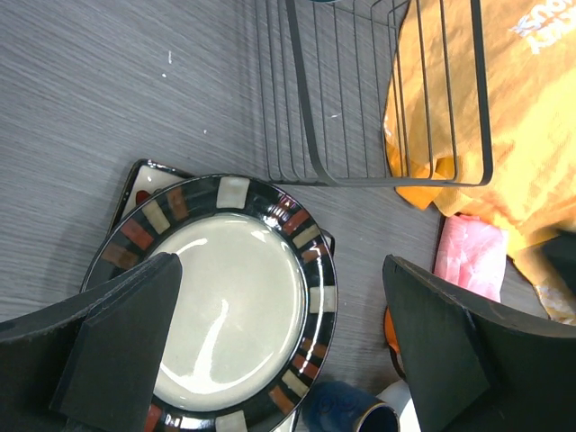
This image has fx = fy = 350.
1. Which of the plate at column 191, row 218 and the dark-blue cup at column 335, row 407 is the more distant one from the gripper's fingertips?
the dark-blue cup
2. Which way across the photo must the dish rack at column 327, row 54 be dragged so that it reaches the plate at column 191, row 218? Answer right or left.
left
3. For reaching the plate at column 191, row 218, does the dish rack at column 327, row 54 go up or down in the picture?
down
